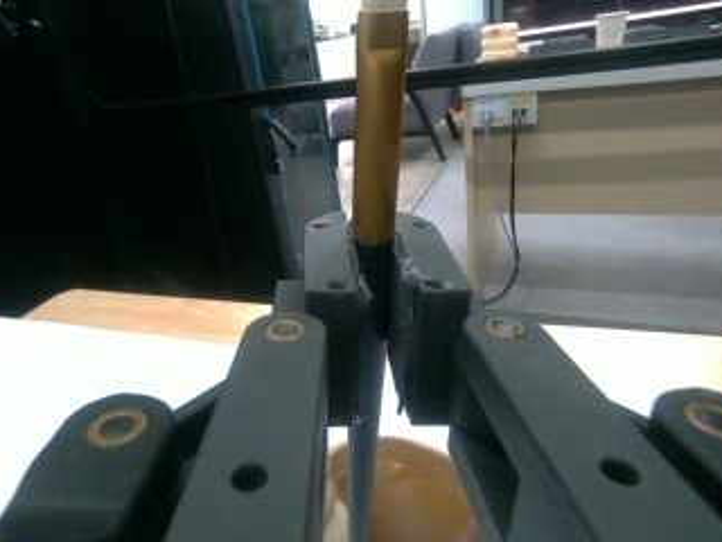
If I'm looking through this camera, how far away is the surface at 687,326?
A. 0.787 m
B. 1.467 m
B
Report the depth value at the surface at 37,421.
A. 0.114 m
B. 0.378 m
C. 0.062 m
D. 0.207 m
B
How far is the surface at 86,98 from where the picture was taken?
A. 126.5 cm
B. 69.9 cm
A
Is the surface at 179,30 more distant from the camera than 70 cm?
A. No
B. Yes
B
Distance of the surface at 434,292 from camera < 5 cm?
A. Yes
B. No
B
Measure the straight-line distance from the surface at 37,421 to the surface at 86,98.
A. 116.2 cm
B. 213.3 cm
A
